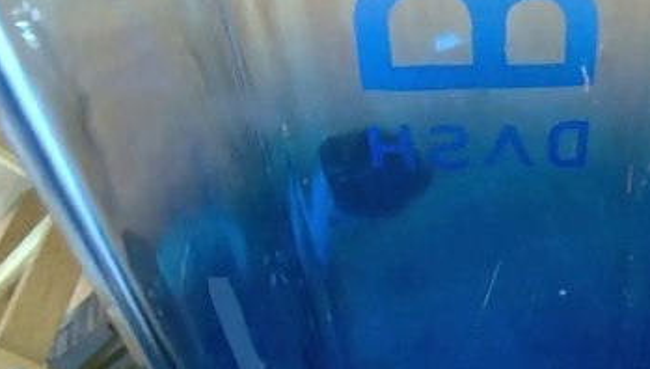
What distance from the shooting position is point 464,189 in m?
0.062

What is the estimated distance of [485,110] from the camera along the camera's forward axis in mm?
59

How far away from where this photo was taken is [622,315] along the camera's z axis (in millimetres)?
67

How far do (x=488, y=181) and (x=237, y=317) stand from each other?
0.027m

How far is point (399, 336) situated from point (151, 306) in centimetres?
2.2

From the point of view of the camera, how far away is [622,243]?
0.205ft

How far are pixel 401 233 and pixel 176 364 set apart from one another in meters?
0.028

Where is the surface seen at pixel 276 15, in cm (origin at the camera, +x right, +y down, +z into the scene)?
(-0.3, -1.1, 5.7)

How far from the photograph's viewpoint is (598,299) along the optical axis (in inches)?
2.59

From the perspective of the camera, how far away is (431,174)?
6.2 cm

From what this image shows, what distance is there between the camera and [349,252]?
0.067 metres

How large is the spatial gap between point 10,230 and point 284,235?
0.450 metres

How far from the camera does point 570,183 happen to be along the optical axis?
0.061 meters

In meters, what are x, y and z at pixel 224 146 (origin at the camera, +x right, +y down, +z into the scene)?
(-0.007, -0.003, 0.064)

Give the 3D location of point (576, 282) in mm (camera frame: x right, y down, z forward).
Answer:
(21, 8, 65)

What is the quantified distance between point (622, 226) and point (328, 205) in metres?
0.024

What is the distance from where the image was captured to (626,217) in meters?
0.061
